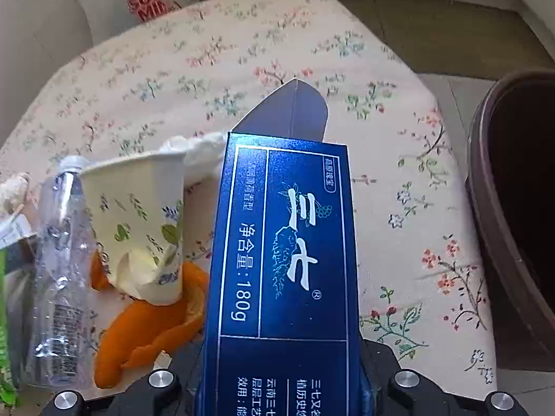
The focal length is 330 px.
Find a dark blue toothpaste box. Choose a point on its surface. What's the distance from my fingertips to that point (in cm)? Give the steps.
Where the fingertips would meet: pixel (289, 328), depth ≈ 12.9 cm
Dark blue toothpaste box: pixel (281, 332), depth ≈ 8.5 cm
Ahead = object depth - fingertip depth = 8.5 - 12.9 = -4.4 cm
Right of the fingertips ≈ -0.2 cm
Down from the fingertips ≈ -1.1 cm
Distance = √(ahead² + right² + down²) = √((-4.4)² + (-0.2)² + (-1.1)²) = 4.5 cm
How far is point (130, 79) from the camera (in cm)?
31.3
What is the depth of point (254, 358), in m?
0.081
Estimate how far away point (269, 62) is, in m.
0.274
